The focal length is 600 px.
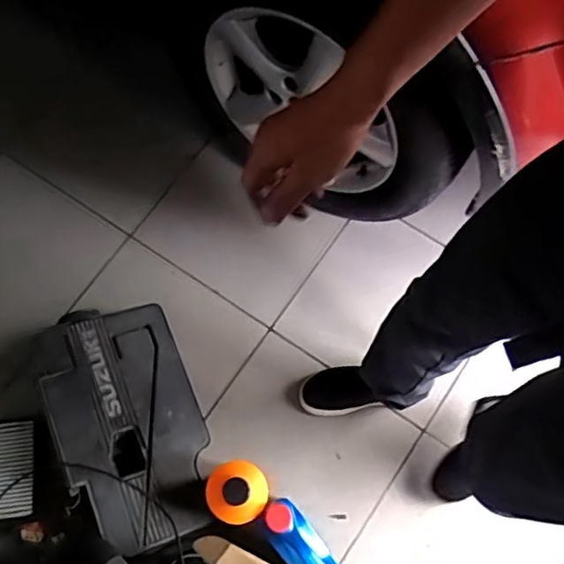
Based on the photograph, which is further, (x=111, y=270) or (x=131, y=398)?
(x=111, y=270)

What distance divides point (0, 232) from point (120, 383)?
72.1 cm

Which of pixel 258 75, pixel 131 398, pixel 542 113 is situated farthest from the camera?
pixel 258 75

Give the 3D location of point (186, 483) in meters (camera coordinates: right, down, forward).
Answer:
(-0.190, 0.401, 1.151)

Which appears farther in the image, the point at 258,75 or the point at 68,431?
the point at 258,75

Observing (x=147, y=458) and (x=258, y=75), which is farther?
(x=258, y=75)

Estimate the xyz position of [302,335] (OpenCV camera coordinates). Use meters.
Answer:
(0.046, 0.127, 1.389)

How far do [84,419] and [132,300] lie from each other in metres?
0.330

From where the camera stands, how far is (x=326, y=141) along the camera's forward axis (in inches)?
19.98

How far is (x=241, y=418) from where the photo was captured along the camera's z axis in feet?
4.191

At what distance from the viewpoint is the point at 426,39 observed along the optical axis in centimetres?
47.3

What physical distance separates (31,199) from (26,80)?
37.8 cm

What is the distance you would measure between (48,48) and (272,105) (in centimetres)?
83.6

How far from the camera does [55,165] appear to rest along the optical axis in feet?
6.773

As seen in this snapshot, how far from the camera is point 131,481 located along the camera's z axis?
3.601ft

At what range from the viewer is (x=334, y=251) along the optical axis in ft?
4.791

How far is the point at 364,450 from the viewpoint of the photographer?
129.4 centimetres

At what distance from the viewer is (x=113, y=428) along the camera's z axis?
114.9 cm

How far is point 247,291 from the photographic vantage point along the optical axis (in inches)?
55.53

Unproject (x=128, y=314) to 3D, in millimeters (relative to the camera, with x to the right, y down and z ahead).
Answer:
(-329, 71, 1265)

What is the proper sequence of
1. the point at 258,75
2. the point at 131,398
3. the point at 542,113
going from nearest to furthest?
the point at 542,113 → the point at 131,398 → the point at 258,75

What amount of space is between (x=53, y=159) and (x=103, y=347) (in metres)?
1.085

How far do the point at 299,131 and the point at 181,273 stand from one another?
0.938 metres
